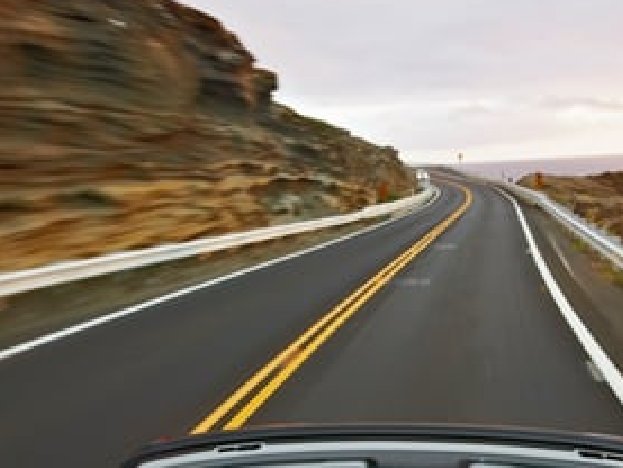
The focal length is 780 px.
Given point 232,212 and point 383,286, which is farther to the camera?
point 232,212

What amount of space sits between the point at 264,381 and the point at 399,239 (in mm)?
17535

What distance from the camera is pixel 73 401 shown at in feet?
23.8

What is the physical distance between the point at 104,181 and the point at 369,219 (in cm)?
1610

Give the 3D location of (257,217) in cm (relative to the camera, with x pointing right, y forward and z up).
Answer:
(-182, 2873, 49)

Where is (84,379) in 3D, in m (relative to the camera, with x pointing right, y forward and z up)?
(-2.26, 8.09, -1.49)

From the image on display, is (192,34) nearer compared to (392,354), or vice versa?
(392,354)

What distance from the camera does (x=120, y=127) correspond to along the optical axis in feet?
81.5

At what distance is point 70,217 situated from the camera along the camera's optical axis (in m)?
18.4

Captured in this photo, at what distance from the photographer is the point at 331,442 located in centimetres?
277

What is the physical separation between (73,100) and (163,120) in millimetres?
4019

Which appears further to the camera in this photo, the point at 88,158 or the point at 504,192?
the point at 504,192

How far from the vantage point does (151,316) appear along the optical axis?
38.9 ft

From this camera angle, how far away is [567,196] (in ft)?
159

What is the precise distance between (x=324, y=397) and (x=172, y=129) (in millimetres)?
21182

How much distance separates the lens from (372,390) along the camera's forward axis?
7383 millimetres

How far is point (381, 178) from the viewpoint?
2337 inches

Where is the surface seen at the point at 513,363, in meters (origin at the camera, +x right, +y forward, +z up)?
(2.18, 8.15, -1.39)

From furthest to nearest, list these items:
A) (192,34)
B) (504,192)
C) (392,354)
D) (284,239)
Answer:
(504,192) > (192,34) > (284,239) > (392,354)

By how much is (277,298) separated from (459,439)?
10.7m

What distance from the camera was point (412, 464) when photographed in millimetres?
2681

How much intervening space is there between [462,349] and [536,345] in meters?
0.91

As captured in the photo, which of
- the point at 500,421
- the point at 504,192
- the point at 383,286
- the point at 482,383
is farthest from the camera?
the point at 504,192
